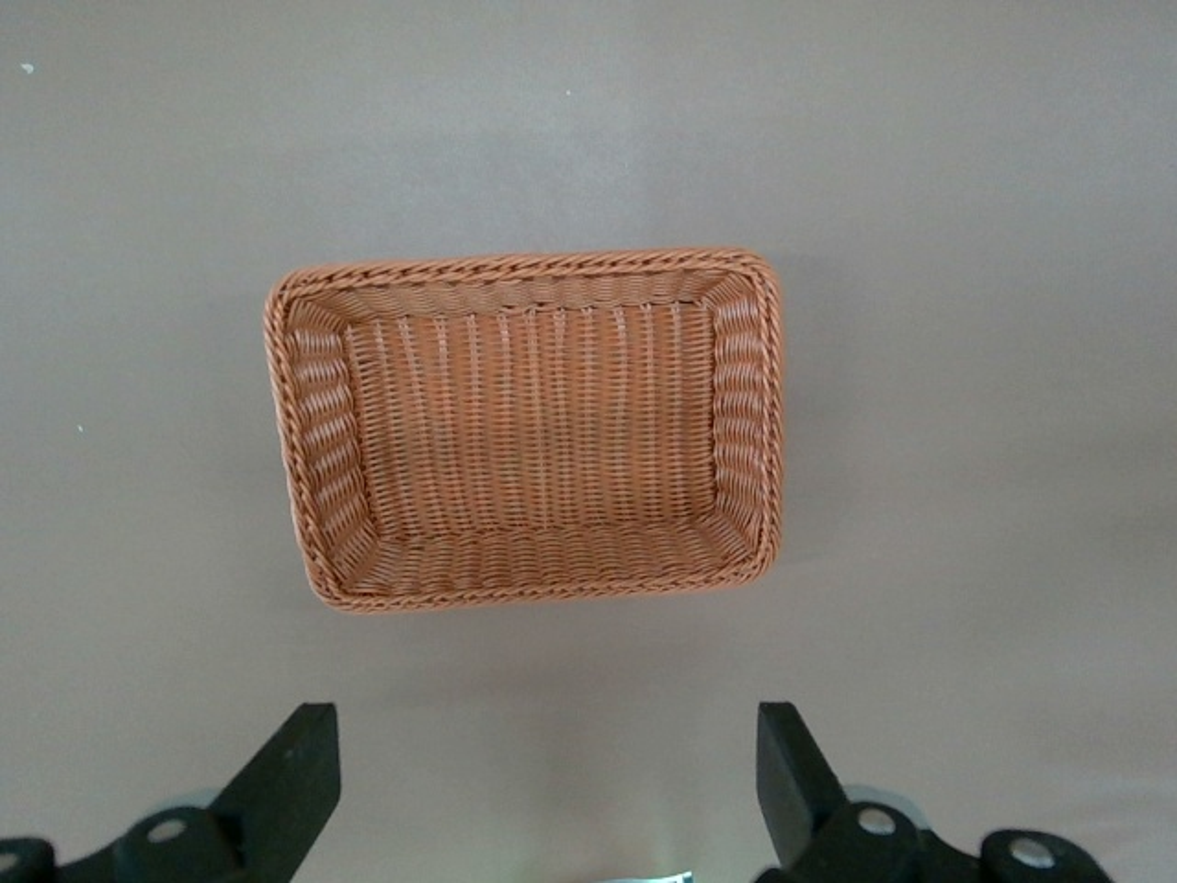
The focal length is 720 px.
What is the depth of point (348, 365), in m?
0.522
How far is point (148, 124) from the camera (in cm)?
48.4
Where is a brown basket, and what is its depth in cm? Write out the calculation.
Position in the image: (512, 427)
Edge pixels: (284, 443), (781, 410)
Apparent span = √((781 - 284)² + (443 - 410)²) = 498 px
Real span ≈ 34.1 cm
Distance = focal length × real span / apparent span = 720 × 34.1 / 498 = 49.3 cm
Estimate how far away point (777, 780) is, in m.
0.133
